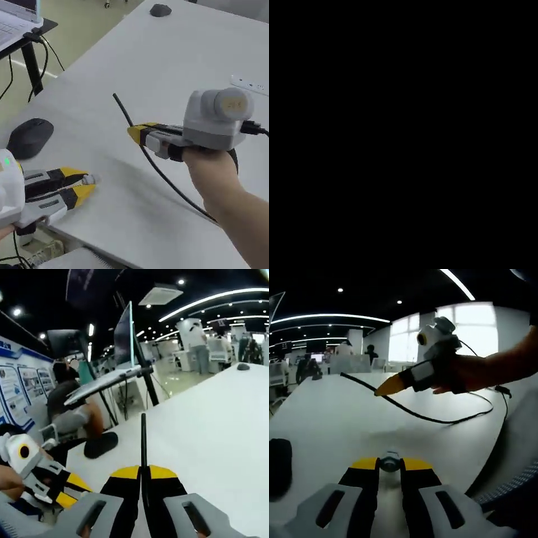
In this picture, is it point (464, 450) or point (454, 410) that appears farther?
point (454, 410)

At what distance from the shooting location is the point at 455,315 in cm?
224.9

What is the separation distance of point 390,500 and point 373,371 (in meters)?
2.950

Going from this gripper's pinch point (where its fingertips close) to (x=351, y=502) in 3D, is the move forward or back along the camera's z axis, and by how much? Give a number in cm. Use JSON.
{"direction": "back", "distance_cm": 7.4}

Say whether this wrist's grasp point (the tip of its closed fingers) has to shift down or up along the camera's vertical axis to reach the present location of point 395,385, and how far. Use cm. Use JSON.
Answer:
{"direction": "up", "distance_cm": 8.7}

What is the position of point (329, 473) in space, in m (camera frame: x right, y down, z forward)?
(-0.089, 0.088, 0.107)

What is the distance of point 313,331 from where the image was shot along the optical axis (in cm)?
402.3

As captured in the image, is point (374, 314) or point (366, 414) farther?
point (374, 314)

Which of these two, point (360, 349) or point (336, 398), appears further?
point (360, 349)

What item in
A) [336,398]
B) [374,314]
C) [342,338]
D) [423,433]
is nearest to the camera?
[423,433]

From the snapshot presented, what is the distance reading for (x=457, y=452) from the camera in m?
0.178

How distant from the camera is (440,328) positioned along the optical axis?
6.85 inches

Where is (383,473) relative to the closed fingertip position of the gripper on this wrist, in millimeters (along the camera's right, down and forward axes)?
(-13, 28, 14)

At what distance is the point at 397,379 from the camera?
17.4 cm

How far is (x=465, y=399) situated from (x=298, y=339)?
7.465 m

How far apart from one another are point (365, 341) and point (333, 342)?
196.0cm

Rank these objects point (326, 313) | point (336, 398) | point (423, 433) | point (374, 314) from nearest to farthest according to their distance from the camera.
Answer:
point (423, 433), point (336, 398), point (326, 313), point (374, 314)

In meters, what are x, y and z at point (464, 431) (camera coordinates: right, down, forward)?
(0.146, 0.064, 0.249)

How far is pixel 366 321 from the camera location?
4.596 meters

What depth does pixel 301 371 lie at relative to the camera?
5.639 ft

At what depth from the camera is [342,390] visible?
0.456 metres

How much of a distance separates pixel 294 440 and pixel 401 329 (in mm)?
5034

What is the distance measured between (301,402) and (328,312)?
16.358 feet

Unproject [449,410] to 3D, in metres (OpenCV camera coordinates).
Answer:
(0.151, 0.022, 0.367)

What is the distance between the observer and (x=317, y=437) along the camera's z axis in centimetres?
16.2

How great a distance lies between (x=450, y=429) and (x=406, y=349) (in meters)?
4.318

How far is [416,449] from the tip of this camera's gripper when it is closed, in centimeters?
7.5
